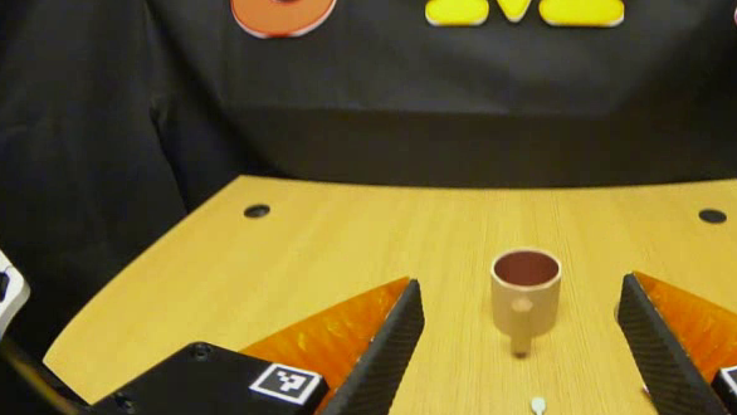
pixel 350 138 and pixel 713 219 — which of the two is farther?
pixel 350 138

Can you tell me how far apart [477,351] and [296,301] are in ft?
0.787

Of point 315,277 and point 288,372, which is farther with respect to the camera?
point 315,277

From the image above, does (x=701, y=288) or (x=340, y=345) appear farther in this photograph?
(x=701, y=288)

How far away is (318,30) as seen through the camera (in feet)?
2.199

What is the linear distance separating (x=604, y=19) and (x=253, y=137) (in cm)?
72.3

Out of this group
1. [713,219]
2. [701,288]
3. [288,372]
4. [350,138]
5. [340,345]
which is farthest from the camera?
[350,138]

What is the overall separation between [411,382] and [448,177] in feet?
1.473

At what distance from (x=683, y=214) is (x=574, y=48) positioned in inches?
14.83

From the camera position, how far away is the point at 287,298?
1.739 ft

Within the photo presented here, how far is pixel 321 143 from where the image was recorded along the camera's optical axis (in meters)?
0.776

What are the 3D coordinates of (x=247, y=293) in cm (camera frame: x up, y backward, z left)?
(-14.0, -54.3, 17.8)

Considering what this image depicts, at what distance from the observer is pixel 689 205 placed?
1.748 feet

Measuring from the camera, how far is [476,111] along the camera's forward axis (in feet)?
2.110

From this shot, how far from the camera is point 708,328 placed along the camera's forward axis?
81 mm

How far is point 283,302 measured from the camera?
0.523m

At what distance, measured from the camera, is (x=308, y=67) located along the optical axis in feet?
2.327

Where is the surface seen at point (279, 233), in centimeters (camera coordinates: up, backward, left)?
(-5.4, -67.5, 15.2)

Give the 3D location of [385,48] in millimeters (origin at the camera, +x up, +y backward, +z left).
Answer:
(304, -644, -17)

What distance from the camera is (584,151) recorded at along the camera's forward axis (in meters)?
0.621

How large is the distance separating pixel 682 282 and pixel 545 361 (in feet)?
0.748

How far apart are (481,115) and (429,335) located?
41.9 centimetres

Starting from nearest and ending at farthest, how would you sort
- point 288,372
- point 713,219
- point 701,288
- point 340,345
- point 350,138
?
point 288,372, point 340,345, point 701,288, point 713,219, point 350,138
